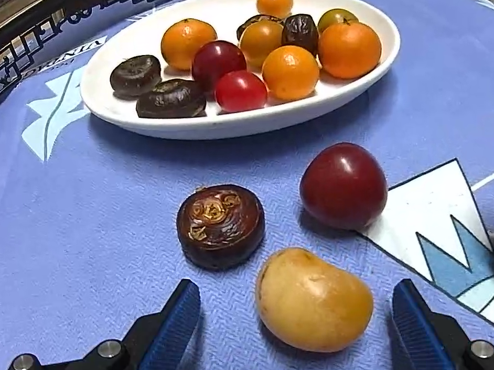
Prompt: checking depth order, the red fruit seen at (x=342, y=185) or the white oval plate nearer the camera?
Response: the red fruit

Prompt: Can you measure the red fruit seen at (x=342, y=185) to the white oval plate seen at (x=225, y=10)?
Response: 27.9cm

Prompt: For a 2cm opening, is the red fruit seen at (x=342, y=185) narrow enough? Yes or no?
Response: no

